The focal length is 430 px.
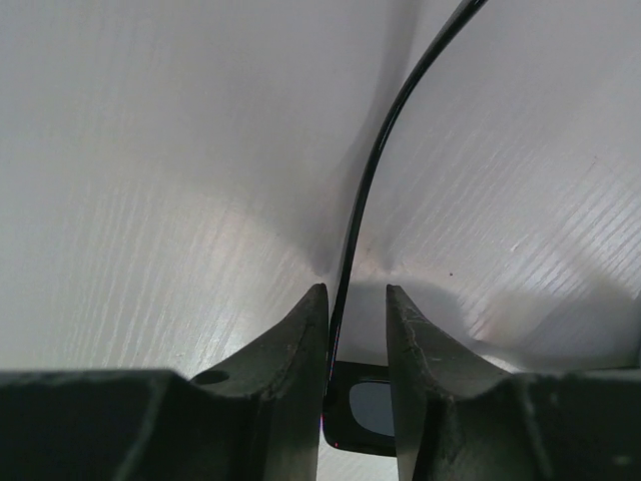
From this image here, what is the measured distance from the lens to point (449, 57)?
0.119m

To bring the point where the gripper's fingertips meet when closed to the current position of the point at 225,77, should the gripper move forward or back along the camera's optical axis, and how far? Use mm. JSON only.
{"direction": "back", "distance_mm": 23}

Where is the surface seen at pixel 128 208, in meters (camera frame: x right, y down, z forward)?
(-0.063, -0.010, 0.149)

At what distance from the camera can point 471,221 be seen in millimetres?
146

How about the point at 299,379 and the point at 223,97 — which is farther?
the point at 223,97

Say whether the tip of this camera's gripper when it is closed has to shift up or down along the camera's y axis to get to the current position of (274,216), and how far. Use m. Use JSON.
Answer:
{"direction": "up", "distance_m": 0.027}

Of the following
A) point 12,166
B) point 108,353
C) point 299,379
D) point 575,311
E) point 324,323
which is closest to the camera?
point 299,379

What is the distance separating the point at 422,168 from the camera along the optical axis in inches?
5.40

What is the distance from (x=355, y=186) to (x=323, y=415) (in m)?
0.082

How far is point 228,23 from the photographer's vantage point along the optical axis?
4.66 inches

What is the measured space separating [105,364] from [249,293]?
0.244 ft

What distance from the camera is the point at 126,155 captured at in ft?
0.458

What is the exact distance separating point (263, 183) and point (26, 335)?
0.119 metres

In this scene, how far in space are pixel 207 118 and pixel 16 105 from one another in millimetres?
54

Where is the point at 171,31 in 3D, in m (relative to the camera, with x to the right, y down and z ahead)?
(-0.040, -0.056, 0.120)

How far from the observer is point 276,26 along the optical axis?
11.8cm

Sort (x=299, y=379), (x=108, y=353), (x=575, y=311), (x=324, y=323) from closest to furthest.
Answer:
(x=299, y=379)
(x=324, y=323)
(x=575, y=311)
(x=108, y=353)

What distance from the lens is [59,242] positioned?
0.516ft

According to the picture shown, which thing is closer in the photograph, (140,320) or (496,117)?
(496,117)

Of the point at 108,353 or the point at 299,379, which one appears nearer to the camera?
the point at 299,379

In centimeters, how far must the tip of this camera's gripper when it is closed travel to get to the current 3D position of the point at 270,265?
3.3

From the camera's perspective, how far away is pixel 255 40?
120mm

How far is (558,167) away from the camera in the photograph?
134 mm

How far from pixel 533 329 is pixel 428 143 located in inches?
3.71

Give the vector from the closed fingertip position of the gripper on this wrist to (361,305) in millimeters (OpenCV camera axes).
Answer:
(4, 6, 18)

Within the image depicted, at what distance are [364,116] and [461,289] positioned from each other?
0.076 metres

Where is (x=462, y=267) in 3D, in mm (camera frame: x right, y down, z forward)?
(53, 10, 156)
